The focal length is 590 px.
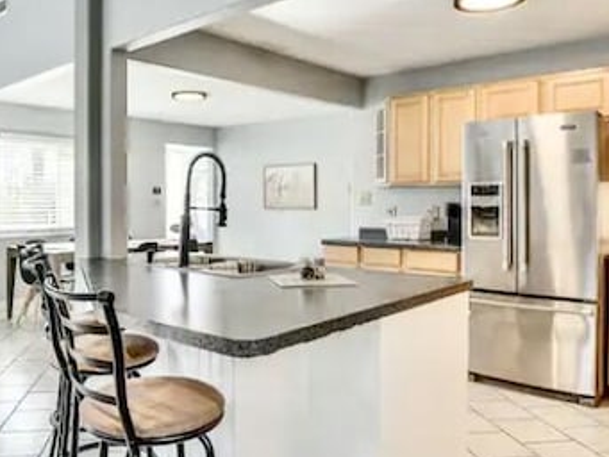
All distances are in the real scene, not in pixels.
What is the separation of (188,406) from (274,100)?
4.52 metres

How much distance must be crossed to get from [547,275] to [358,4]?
6.88ft

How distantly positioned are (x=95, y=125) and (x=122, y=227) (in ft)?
2.03

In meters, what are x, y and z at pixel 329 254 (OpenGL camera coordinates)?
(0.20, -0.23, -5.31)

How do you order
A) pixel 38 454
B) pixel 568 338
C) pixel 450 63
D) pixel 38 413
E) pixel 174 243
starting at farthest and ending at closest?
pixel 174 243 → pixel 450 63 → pixel 568 338 → pixel 38 413 → pixel 38 454

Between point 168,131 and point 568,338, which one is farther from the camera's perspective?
point 168,131

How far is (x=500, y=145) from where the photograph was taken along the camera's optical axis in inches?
164

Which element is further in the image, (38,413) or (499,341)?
(499,341)

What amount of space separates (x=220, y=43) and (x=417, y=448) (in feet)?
10.1

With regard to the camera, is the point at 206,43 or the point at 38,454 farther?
the point at 206,43

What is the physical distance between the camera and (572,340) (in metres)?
3.95

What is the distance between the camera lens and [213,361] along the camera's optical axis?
6.35 ft

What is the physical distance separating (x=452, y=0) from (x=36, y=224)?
4918 mm

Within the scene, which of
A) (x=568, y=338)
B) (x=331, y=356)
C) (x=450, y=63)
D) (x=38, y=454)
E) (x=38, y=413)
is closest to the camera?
(x=331, y=356)

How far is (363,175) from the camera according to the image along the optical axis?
587 centimetres

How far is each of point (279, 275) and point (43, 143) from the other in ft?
16.0

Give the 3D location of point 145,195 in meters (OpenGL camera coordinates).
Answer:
(-2.03, 0.42, -7.37)

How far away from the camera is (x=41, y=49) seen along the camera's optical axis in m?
3.95

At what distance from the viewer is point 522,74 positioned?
475cm

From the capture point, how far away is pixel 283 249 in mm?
7453

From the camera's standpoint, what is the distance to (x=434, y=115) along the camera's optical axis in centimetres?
497

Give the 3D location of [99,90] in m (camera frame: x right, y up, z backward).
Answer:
(-1.20, 0.81, -3.34)

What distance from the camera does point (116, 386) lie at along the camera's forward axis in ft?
4.65
